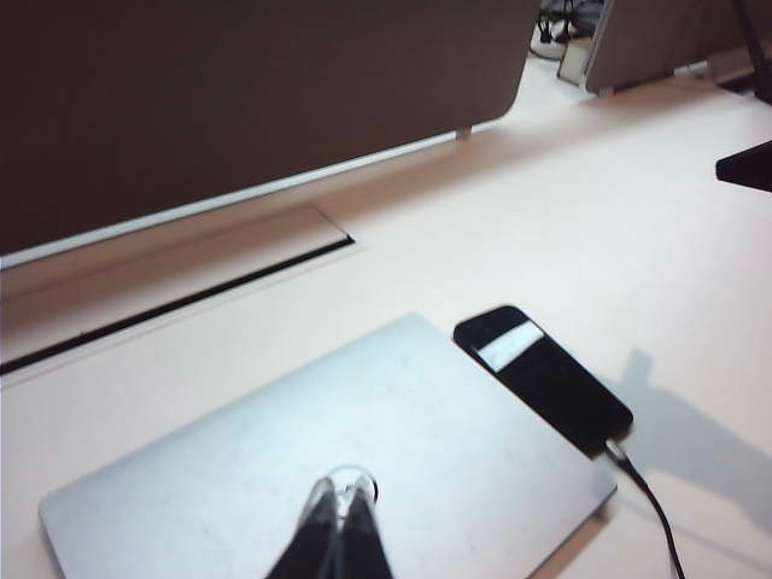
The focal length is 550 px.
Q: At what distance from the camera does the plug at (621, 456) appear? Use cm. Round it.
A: 44
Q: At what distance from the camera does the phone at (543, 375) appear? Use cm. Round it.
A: 48
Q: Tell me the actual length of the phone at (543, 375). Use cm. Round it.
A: 16
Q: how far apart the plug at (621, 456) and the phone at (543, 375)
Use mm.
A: 88
